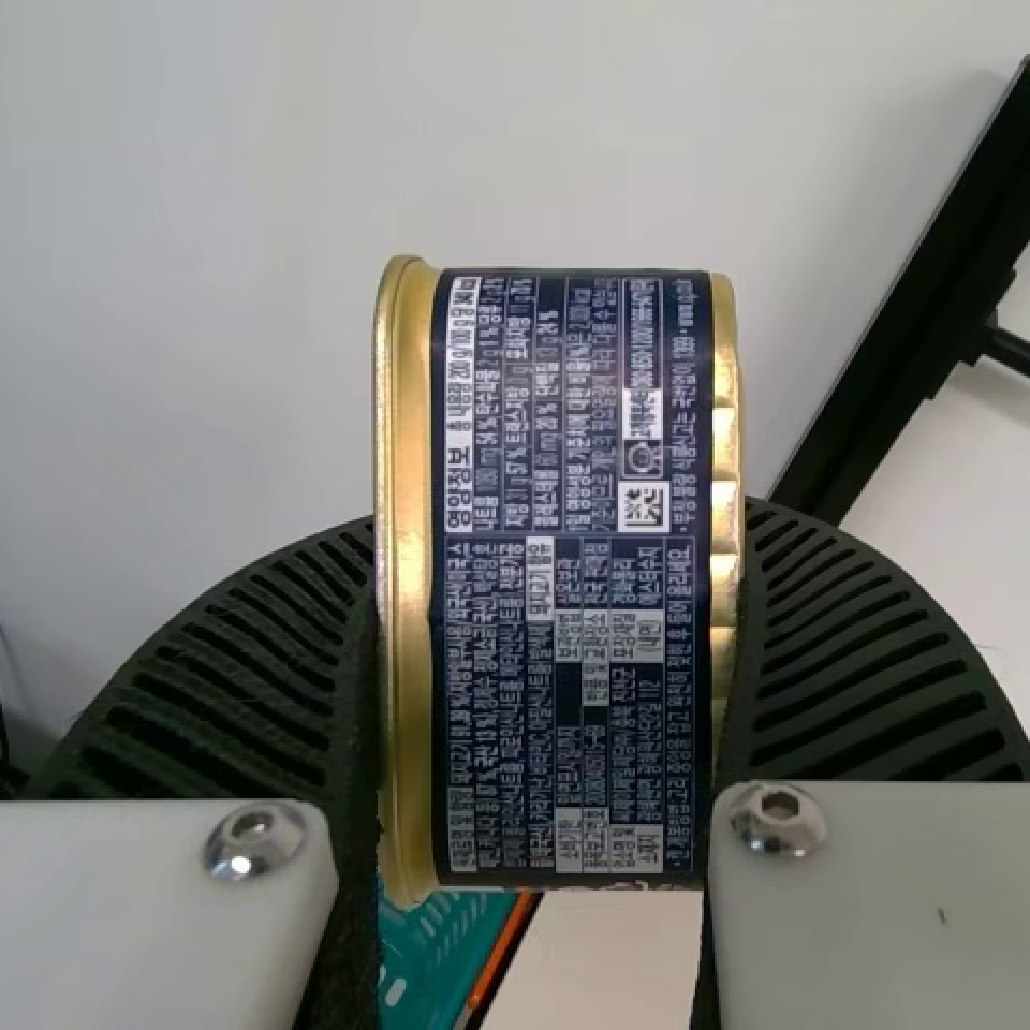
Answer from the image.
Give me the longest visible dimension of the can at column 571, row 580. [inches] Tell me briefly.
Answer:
The maximum extent of the can at column 571, row 580 is roughly 3.2 inches.
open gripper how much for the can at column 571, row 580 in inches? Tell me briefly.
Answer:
The true width of the can at column 571, row 580 is 1.8 inches.
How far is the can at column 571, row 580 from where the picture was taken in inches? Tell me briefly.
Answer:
Along the camera's viewing axis, the can at column 571, row 580 is 4.1 inches out.
